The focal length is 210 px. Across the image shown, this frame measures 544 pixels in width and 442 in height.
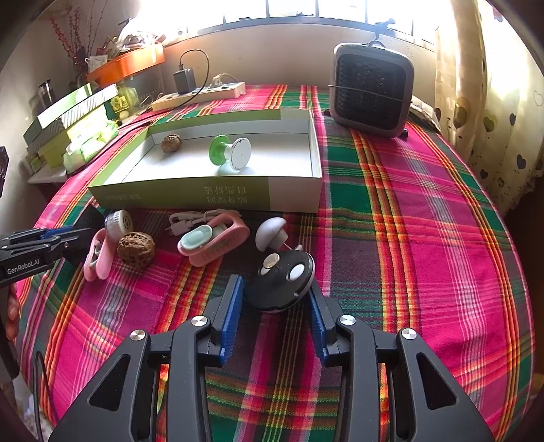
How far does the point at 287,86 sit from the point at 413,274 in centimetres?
52.3

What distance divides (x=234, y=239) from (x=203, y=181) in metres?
0.050

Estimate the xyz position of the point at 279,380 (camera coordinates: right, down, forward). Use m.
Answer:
(0.005, 0.083, 0.092)

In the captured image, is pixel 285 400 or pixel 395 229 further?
pixel 395 229

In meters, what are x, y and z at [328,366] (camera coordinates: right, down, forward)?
(0.022, 0.053, 0.065)

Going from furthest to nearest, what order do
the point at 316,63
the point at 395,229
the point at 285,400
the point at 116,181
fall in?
the point at 316,63 > the point at 116,181 > the point at 395,229 > the point at 285,400

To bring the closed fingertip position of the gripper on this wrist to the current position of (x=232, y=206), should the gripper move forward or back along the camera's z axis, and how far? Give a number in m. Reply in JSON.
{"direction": "forward", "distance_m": 0.035}

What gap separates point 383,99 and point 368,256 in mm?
212

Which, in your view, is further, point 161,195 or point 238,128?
point 238,128

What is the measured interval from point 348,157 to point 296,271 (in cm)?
17.0

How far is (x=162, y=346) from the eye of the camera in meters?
0.064

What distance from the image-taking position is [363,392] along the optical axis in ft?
0.137

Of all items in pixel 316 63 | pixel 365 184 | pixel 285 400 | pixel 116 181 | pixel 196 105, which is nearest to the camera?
pixel 285 400

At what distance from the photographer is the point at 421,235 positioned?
0.144 meters

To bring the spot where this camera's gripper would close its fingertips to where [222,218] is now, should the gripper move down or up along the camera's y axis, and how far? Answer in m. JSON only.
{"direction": "up", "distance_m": 0.043}

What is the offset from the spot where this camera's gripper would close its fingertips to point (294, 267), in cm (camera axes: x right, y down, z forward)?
(1.1, -1.6, -2.2)

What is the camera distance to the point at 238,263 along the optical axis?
14.2 centimetres

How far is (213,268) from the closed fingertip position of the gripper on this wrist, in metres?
0.043

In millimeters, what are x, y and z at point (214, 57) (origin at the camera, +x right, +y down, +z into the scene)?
(-176, -532, 476)

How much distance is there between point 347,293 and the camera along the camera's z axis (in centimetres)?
12.2

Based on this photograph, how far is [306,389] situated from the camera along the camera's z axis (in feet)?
0.287

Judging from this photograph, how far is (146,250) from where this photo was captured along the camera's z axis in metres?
0.131

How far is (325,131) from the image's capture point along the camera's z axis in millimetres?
262

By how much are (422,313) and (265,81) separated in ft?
2.163

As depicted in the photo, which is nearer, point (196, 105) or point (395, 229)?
point (395, 229)

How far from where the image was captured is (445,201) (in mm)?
167
